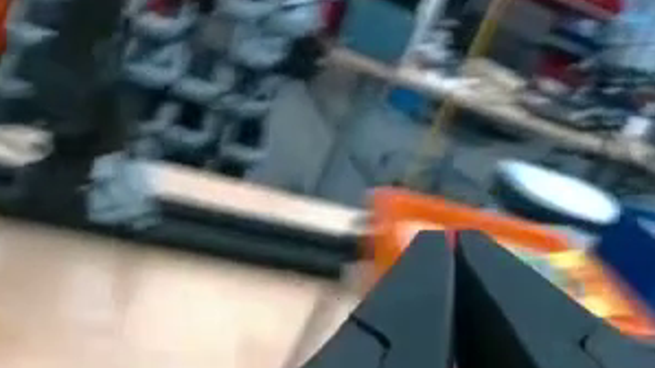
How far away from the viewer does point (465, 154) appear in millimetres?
3282

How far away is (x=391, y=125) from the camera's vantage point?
352.2 centimetres

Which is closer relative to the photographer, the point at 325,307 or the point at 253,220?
the point at 325,307

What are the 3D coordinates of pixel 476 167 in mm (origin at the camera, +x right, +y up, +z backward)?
(693, 77, -3278)

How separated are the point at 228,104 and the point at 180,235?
1.75m

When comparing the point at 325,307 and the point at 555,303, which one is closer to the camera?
the point at 555,303

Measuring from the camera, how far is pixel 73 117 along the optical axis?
608 millimetres

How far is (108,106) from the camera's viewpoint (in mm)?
605

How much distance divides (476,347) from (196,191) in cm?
72.1

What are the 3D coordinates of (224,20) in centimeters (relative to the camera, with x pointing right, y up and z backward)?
(-32.5, 52.4, -230.0)

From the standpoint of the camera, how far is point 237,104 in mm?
2399

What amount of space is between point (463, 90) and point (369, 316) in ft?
8.05

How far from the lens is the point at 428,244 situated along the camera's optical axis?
0.330ft

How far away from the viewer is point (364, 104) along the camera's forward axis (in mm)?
2853

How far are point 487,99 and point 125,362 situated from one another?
6.953 feet

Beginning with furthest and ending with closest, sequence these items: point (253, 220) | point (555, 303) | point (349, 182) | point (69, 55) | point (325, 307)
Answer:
point (349, 182) → point (253, 220) → point (325, 307) → point (69, 55) → point (555, 303)

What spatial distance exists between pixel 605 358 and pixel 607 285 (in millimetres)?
389

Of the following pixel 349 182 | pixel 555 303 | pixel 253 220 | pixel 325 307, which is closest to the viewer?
pixel 555 303

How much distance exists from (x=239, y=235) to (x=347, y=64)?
1.60 m

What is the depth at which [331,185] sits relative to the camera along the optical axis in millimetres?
2823

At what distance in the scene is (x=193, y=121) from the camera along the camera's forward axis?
7.861 ft

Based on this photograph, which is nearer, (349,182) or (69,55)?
(69,55)

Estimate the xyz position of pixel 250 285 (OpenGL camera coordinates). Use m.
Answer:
(-0.070, -0.094, -0.685)
